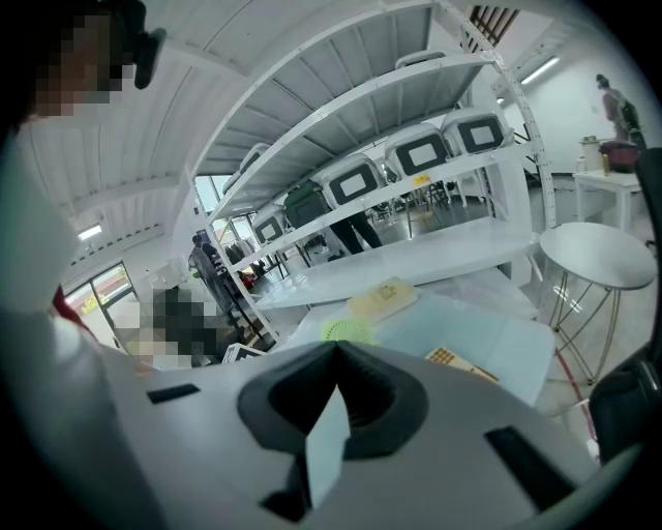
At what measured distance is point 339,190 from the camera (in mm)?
800

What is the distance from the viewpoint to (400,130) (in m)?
0.594

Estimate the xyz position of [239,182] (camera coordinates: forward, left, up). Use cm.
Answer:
(75.1, 55.4, 44.7)

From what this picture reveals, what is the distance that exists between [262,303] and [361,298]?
927 millimetres

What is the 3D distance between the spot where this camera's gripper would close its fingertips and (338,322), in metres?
0.275

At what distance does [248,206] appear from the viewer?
126.1cm

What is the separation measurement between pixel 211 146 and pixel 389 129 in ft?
4.078

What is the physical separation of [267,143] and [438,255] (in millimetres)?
1588

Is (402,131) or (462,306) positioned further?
(402,131)

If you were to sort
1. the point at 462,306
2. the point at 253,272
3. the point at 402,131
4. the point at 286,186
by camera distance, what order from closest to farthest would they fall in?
the point at 462,306 < the point at 402,131 < the point at 286,186 < the point at 253,272

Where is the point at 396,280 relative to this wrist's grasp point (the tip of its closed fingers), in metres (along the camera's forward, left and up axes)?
(0.474, -0.241, -0.021)

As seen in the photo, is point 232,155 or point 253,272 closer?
point 232,155

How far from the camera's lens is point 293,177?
1149mm

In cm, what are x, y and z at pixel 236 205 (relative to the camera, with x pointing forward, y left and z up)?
(105.8, 78.3, 43.4)

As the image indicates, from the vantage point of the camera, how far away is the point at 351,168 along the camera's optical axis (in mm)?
744

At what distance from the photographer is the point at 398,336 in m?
0.382

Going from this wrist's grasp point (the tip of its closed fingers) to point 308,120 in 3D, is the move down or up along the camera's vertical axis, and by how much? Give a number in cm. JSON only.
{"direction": "up", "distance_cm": 65.1}

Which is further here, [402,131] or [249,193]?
[249,193]

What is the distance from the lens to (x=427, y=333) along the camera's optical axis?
345mm

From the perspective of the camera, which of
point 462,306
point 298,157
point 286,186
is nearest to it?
point 462,306

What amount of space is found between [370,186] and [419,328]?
2.269ft

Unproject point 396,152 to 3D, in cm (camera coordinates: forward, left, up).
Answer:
(61.7, -28.2, 50.7)

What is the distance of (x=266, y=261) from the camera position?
4846mm

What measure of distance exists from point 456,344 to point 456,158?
0.638 meters

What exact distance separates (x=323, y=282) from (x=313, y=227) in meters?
0.460

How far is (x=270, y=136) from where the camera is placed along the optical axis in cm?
104.9

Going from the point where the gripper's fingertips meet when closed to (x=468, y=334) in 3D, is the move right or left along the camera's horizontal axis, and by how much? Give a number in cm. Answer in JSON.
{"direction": "right", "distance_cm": 31.5}
